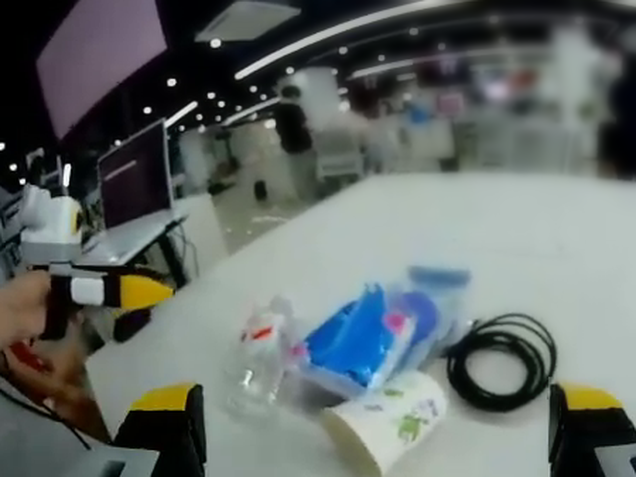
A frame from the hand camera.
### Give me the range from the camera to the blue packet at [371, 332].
297 millimeters.

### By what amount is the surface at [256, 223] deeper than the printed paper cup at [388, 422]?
3746 millimeters.

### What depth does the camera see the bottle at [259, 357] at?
287 millimeters.

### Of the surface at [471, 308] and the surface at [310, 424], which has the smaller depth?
The surface at [310, 424].

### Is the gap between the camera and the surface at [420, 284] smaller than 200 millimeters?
No.

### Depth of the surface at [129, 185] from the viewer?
679 millimeters.

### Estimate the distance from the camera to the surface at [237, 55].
4256 millimeters.

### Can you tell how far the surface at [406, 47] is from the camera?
4687 millimeters.

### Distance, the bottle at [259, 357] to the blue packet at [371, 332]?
120 millimeters.

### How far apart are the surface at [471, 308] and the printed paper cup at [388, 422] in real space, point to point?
217 millimeters.

